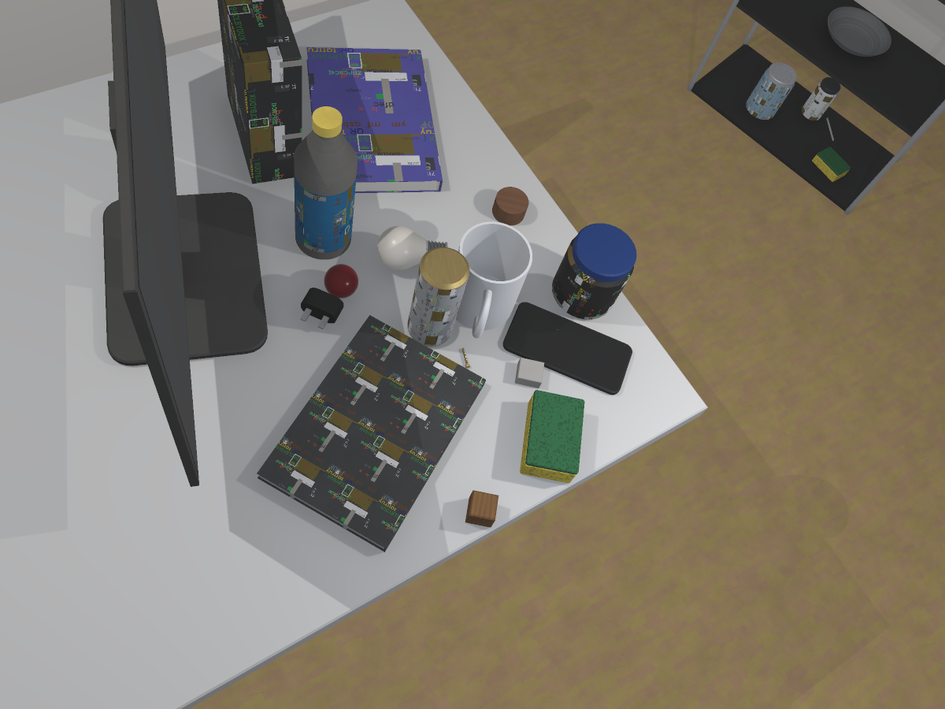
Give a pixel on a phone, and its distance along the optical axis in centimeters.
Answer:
[568, 347], 103.4 centimeters

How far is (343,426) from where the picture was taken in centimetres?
93.2

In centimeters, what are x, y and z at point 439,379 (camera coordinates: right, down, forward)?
(-3.7, 2.8, 97.8)

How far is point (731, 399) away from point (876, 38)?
1051 millimetres

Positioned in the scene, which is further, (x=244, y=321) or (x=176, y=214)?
(x=244, y=321)

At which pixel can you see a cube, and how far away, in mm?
(482, 509), 902 mm

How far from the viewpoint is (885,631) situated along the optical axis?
1865 millimetres

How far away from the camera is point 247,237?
1.027 m

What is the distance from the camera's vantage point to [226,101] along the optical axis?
3.703 feet

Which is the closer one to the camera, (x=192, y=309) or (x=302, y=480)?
(x=302, y=480)

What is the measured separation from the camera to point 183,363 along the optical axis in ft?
2.557

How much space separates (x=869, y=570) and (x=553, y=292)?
1.286 meters

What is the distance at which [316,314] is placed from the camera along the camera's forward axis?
99.7 centimetres

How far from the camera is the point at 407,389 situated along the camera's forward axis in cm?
96.5

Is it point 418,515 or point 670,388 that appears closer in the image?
point 418,515

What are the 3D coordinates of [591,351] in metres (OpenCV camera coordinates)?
(0.142, -0.003, 1.036)

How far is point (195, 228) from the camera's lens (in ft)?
3.347

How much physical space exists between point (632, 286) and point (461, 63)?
81.9 cm

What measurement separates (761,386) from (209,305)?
1.509 meters
